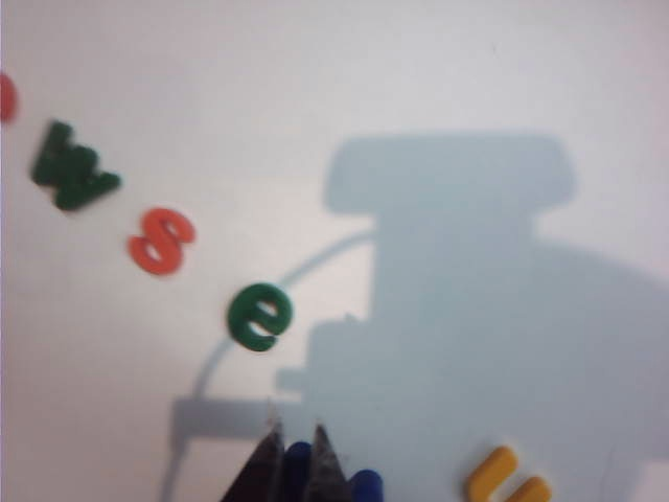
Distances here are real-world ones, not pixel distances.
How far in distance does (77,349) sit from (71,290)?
23mm

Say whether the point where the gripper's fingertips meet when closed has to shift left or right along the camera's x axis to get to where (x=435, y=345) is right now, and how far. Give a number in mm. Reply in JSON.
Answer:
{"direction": "right", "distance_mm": 43}

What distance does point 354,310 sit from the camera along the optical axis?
0.172 m

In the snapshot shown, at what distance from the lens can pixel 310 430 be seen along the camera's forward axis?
0.572 ft

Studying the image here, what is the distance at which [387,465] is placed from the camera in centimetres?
17.2

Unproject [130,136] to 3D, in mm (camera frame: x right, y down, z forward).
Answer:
(-79, -42, 178)

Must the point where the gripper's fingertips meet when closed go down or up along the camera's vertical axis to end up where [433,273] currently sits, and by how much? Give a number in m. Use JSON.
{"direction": "up", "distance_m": 0.029}

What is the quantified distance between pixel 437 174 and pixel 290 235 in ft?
0.188

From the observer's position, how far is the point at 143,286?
17.9 cm

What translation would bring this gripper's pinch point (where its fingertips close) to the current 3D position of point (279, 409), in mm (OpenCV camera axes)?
(-13, 22, 80)

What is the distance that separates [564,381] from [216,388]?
4.90 inches

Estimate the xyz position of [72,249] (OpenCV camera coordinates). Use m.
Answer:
(-0.102, 0.000, 0.182)

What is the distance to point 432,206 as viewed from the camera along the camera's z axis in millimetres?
168

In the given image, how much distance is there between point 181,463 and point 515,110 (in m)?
0.177

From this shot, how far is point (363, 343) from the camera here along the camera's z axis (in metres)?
0.172

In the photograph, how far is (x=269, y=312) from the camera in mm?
174

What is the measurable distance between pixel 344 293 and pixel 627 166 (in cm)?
10.6

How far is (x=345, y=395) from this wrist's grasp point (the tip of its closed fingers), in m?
0.080

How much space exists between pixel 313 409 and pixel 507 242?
0.092 meters

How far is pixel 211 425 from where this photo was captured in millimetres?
178

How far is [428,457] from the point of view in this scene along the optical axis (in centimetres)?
17.0

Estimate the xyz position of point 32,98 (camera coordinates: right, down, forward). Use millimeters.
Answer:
(-117, -57, 181)
